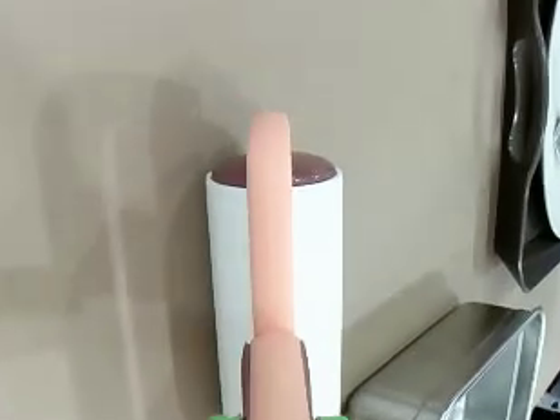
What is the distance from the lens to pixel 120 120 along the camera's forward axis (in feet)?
0.61

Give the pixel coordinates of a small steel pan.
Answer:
(457, 406)

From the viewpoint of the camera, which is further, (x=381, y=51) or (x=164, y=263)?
(x=381, y=51)

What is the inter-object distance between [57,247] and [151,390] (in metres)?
0.07

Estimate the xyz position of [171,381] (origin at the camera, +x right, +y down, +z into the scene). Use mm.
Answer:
(-38, 59, 220)

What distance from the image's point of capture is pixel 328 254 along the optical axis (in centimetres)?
19.6

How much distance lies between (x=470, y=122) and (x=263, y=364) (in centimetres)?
29.0

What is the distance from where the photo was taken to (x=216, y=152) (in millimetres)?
222

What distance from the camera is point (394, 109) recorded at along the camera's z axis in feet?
1.03

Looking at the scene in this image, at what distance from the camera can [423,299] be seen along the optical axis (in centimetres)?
37.9

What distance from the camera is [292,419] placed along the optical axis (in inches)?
5.08

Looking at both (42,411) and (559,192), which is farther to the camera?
(559,192)

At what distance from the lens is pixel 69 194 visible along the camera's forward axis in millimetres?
177

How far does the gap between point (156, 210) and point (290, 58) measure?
8.3cm

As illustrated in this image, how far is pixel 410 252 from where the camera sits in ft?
1.16

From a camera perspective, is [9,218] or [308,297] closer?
[9,218]

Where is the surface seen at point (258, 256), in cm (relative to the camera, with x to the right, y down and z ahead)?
(-0.5, 1.1, 15.8)

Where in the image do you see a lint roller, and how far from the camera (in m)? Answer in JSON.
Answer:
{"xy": [278, 272], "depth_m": 0.158}

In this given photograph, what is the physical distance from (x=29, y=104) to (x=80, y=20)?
27mm
